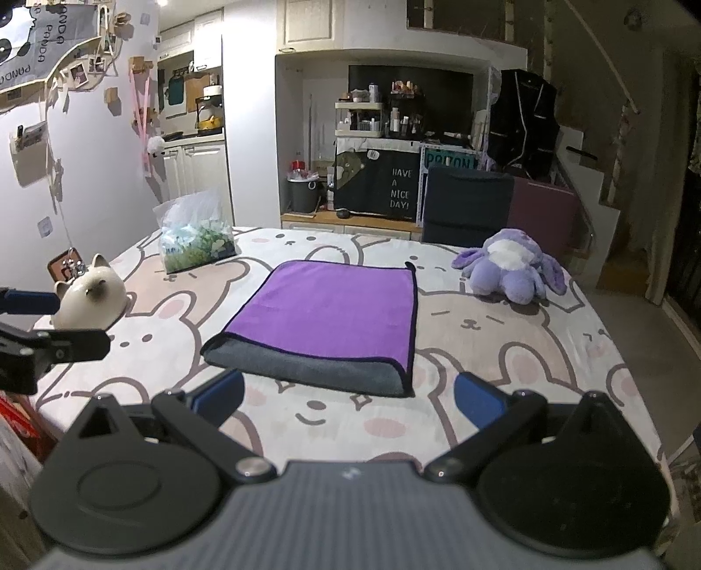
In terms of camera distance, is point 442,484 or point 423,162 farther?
point 423,162

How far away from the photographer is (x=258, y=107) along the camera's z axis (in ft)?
6.573

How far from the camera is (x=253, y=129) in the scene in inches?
82.99

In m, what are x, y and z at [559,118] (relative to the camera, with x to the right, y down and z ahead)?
(1.401, -1.203, 1.611)

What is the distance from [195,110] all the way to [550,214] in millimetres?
3137

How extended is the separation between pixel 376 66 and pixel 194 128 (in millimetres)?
1759

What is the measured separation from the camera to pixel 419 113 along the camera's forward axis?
6.740ft

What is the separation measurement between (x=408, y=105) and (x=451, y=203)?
3.893ft

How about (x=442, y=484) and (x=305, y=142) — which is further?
(x=305, y=142)

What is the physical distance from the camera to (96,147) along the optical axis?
2.675 feet

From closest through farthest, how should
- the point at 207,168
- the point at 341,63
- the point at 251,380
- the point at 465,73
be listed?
1. the point at 251,380
2. the point at 465,73
3. the point at 341,63
4. the point at 207,168

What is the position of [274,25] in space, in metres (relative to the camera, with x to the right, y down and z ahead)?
(-0.527, -1.877, 1.623)

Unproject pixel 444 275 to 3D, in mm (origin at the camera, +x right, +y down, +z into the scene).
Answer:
(199, -48, 677)

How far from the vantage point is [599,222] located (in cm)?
188.2

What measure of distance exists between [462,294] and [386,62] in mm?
2255

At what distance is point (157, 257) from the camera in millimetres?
737

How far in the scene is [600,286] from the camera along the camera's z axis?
2.140 m

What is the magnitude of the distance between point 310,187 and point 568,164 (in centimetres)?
192.3

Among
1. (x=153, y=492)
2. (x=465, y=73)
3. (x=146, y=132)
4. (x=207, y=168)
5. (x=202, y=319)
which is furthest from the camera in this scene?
(x=207, y=168)

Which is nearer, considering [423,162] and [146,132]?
[146,132]

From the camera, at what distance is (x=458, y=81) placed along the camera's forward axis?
1987 millimetres

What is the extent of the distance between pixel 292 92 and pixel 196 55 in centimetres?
88.1

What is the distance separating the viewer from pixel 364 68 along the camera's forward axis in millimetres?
2074
